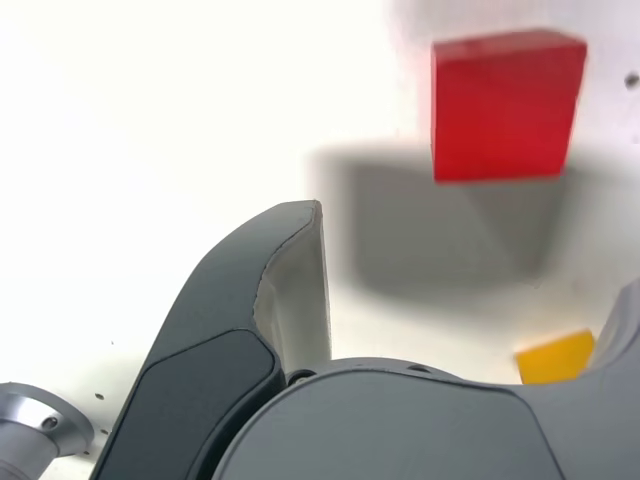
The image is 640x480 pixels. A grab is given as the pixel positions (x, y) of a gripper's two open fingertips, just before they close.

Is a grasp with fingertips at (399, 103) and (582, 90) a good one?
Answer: Yes

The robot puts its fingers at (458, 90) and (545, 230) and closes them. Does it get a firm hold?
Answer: No

